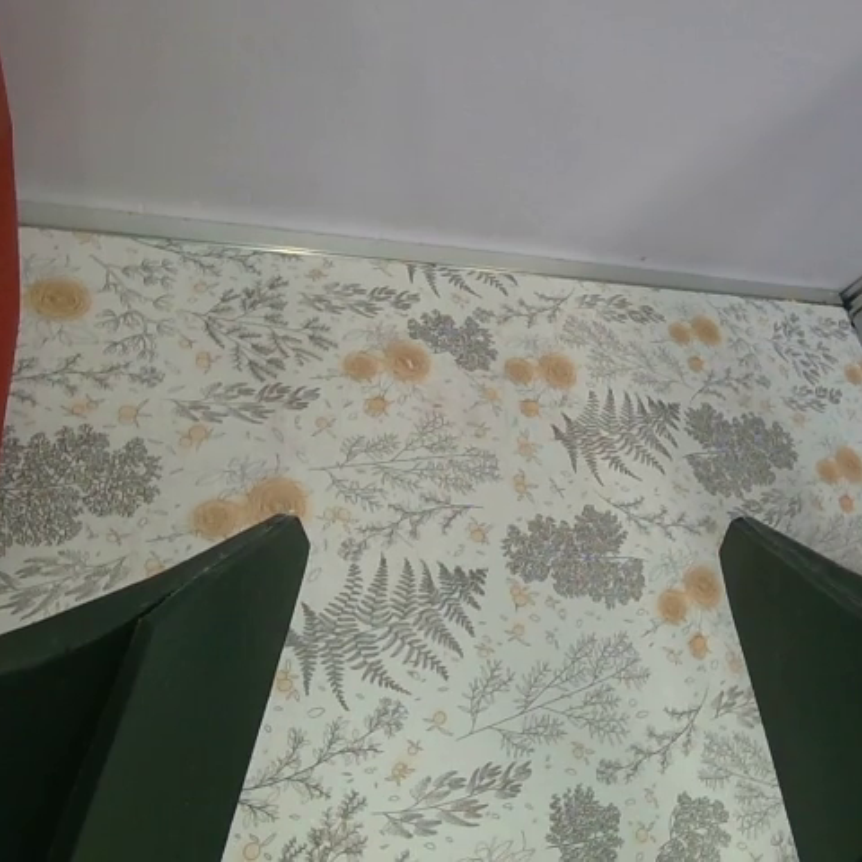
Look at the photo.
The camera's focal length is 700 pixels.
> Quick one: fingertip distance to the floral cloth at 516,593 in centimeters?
40.8 centimeters.
